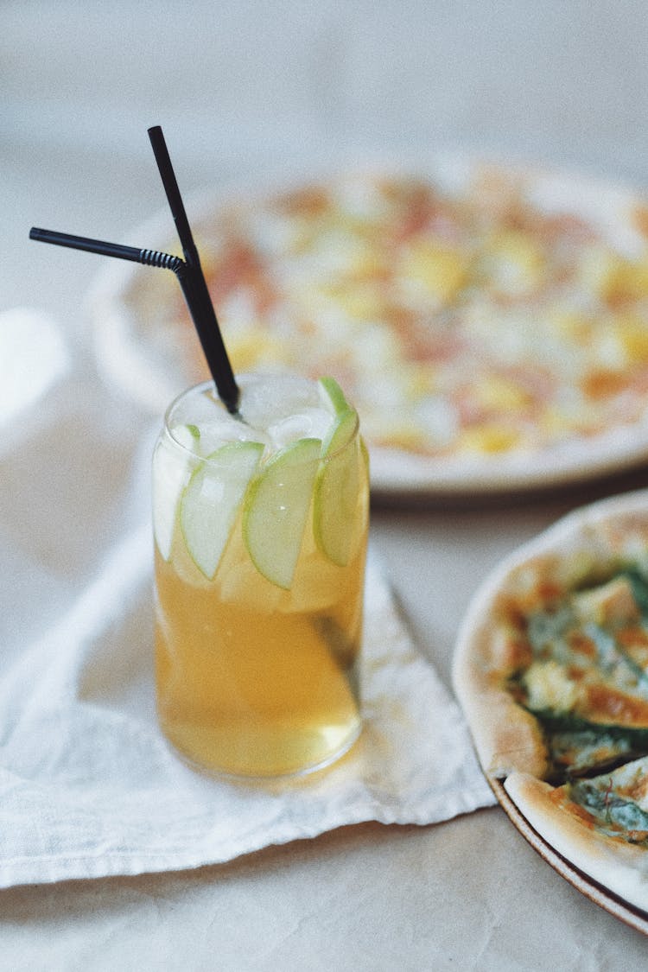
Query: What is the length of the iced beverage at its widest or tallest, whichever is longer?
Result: My estimate is 13.5 centimetres.
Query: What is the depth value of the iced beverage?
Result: The depth is 55.5 centimetres.
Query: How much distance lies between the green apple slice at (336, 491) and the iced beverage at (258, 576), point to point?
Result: Estimated: 3.8 centimetres.
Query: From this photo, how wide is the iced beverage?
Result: I'd estimate 6.9 centimetres.
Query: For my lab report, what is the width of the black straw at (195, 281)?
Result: 0.7 centimetres, roughly.
